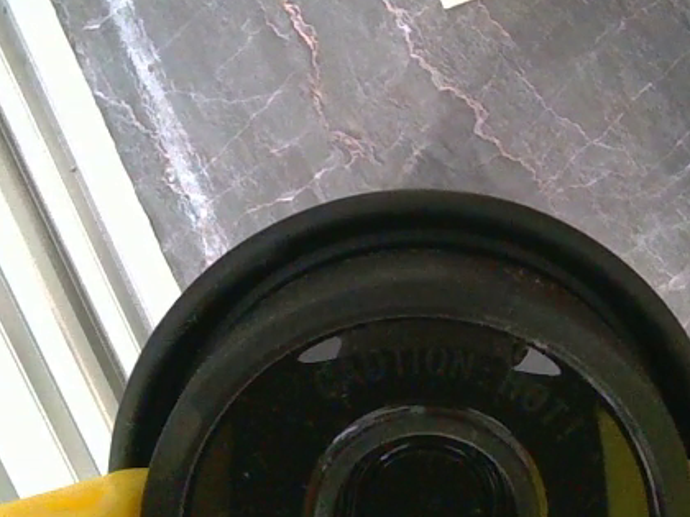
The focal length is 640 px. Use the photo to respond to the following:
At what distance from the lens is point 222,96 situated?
0.199 m

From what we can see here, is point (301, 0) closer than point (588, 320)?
No

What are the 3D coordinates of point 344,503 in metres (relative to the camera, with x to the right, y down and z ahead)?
(0.000, 0.030, 0.079)

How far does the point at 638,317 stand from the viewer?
0.084m

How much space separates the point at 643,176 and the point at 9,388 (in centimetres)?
21.4

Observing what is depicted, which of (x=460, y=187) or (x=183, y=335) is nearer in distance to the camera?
(x=183, y=335)

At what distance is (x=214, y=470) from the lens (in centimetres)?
8.1

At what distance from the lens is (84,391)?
0.220 meters

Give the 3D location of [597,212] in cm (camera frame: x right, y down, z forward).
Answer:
(7.7, -1.4, 18.8)

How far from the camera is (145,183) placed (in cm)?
20.6

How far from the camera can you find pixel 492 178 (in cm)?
19.1

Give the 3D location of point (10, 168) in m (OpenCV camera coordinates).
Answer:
(-0.104, -0.028, 0.212)

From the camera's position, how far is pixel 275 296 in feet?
0.275

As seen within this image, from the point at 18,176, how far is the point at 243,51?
0.268 ft

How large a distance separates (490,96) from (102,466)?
17.5 cm

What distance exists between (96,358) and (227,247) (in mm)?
58

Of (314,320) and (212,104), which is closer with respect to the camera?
(314,320)

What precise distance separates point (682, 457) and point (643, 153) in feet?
0.434

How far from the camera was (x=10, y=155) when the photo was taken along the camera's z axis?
0.693ft

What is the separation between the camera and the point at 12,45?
206 millimetres

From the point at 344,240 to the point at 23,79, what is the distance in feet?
0.533
